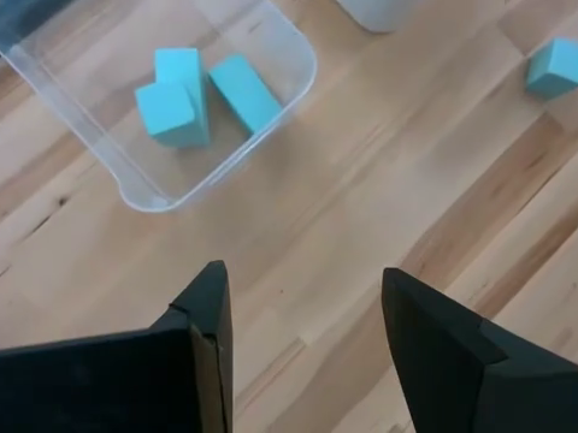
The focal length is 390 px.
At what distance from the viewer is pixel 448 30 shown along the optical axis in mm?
321

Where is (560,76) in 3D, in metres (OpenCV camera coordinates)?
(0.210, -0.109, 0.292)

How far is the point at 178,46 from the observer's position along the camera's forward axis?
0.31 metres

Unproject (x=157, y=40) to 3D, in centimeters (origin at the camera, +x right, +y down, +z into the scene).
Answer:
(-10.2, -13.7, 30.6)

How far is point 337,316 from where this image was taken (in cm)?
29.7

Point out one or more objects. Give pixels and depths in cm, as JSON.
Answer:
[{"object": "teal cube", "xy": [555, 66], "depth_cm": 29.1}]

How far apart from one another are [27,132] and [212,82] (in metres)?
0.14

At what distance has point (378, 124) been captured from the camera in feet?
1.02

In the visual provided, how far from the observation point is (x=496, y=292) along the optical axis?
12.00 inches

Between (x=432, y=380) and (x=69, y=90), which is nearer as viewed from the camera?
(x=432, y=380)

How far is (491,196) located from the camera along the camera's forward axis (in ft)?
1.02

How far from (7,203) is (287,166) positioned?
0.677 feet

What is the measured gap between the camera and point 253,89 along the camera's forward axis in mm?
288

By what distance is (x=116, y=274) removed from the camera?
290 mm

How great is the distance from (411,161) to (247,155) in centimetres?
13.0

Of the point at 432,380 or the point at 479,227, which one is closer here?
the point at 432,380

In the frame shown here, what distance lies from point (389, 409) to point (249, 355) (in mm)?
115
